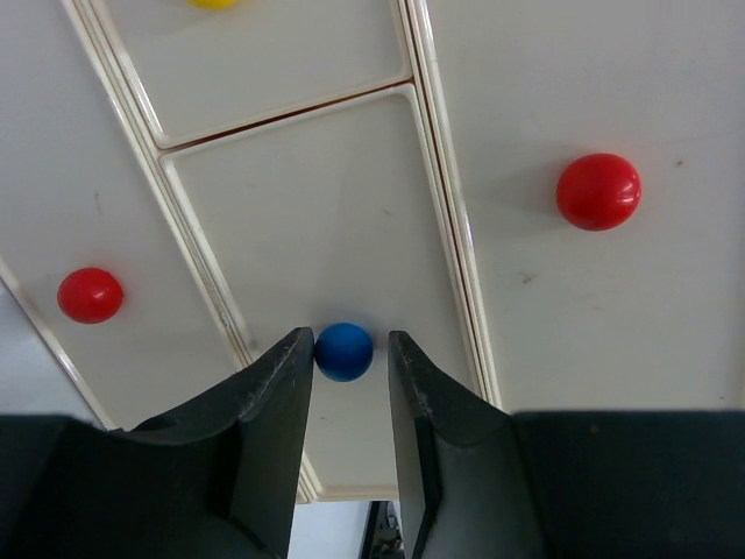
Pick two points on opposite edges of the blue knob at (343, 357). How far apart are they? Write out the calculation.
Real size ≈ 1.8 cm
Edges: (343, 323), (343, 381)
Size in pixels = 381 - 323 = 58 px
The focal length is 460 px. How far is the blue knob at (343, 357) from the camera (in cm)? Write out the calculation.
Depth = focal length · real size / size in pixels = 460 · 1.8 / 58 = 14.3 cm
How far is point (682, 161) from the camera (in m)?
0.110
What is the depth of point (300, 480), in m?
0.182
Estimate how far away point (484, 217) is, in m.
0.125
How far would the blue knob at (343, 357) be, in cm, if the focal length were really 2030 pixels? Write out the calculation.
Depth = focal length · real size / size in pixels = 2030 · 1.8 / 58 = 63.0 cm
